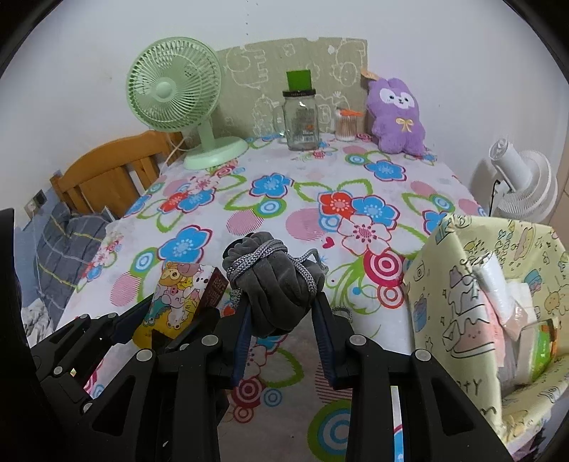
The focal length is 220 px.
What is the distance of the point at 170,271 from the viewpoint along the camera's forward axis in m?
0.143

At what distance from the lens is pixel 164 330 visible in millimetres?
117

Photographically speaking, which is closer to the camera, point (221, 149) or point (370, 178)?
point (370, 178)

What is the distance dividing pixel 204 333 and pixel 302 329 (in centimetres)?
9.6

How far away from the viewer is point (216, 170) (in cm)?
44.8

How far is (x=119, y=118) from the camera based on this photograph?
511 mm

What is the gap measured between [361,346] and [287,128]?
0.462m

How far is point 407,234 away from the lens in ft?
0.820

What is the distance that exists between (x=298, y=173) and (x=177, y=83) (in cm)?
29.4

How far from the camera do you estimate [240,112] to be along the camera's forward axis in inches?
20.95

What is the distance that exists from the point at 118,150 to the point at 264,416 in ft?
2.838

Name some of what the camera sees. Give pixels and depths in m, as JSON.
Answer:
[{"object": "grey drawstring pouch", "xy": [274, 284], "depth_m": 0.110}, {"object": "pale yellow fabric bin", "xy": [462, 284], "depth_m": 0.094}]

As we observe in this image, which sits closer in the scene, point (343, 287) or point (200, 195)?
point (343, 287)

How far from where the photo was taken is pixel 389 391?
0.161ft

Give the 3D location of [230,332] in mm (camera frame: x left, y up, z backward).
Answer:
(22, -36, -83)

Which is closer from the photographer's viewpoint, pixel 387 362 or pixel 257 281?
pixel 387 362

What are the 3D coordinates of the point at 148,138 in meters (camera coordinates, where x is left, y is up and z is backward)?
(0.430, 0.337, -0.548)

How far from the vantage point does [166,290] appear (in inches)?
5.26
